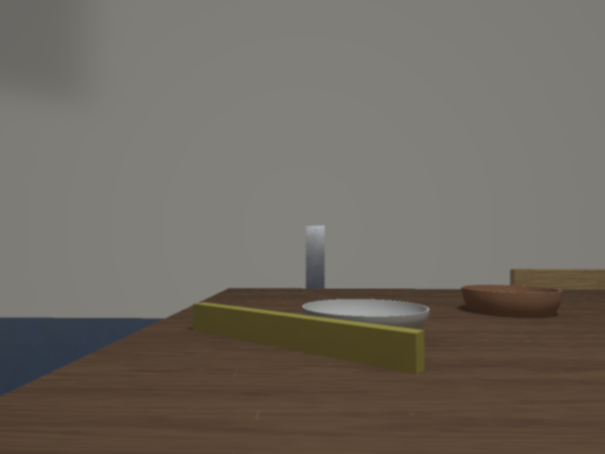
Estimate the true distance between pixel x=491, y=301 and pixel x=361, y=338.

10.0 inches

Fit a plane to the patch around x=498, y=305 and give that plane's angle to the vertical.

17 degrees

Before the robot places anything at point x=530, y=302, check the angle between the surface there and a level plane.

79 degrees

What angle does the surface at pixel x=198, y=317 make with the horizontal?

90 degrees

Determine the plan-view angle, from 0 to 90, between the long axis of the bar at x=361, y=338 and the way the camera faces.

51 degrees

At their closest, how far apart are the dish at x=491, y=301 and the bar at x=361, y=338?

9.4 inches

